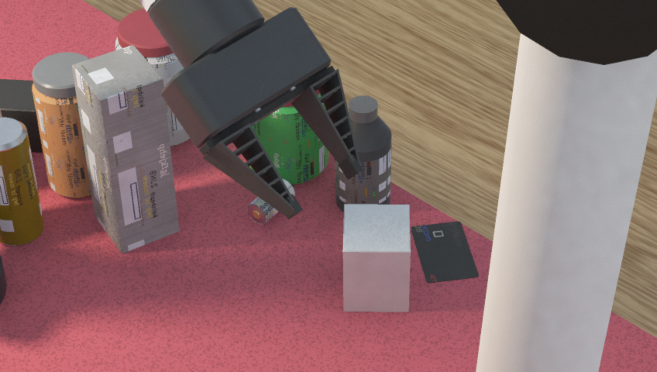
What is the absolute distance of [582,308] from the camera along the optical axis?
0.885 meters

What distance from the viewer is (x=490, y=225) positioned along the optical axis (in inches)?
97.02

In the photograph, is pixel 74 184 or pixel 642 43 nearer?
pixel 642 43

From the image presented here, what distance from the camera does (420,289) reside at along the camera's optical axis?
147.9 cm

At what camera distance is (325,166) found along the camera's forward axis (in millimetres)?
1614

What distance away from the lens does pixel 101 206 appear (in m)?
1.528

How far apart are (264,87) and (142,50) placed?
504 mm

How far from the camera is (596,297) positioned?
0.884 meters

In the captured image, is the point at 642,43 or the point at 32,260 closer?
the point at 642,43

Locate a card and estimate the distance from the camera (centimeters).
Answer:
[444,252], 151.8 centimeters

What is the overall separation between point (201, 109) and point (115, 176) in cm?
40.6

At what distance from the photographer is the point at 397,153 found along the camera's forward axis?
2.612 metres

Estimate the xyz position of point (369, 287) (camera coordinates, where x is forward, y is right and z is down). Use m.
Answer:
(1.433, 0.040, 0.099)

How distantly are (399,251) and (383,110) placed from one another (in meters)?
1.322

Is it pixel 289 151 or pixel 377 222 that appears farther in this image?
pixel 289 151

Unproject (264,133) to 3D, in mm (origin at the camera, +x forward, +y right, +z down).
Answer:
(1559, -67, -55)

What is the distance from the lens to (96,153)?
147.5 centimetres

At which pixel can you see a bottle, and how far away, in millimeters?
(370, 156), 1510 millimeters

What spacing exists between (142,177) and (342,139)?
40.7 cm
